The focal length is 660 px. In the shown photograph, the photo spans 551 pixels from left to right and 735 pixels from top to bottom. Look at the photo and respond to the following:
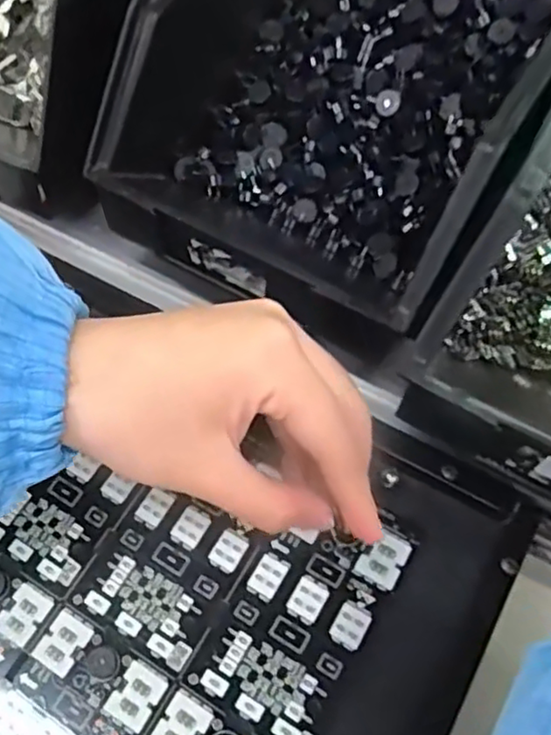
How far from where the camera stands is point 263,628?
0.260 metres

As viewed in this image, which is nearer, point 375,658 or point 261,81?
point 375,658

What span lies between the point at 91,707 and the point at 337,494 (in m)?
0.128

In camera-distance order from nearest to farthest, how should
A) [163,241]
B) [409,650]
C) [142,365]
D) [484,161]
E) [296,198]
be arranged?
1. [142,365]
2. [484,161]
3. [409,650]
4. [163,241]
5. [296,198]

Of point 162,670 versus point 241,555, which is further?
point 241,555

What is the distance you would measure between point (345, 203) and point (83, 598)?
21.8 cm

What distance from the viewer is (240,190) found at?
0.341 metres

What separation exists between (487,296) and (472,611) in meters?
0.139

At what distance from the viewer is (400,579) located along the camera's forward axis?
0.277 m

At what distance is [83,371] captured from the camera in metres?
0.193

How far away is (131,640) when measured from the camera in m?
0.252

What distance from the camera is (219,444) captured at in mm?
203

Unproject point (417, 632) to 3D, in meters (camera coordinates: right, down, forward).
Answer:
(0.054, 0.106, 0.265)

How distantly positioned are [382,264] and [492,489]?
0.108 metres

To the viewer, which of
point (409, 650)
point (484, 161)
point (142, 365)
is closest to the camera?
point (142, 365)

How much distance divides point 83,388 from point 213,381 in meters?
0.039

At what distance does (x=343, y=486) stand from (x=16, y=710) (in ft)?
0.503

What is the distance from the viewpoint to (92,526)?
0.275 metres

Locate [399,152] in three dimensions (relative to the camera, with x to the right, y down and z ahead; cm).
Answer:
(5.6, -10.1, 33.5)

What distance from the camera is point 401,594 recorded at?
0.273m

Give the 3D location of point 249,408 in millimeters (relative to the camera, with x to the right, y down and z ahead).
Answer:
(-9, 13, 200)

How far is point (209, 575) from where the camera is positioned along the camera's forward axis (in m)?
0.269

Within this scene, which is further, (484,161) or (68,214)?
(68,214)
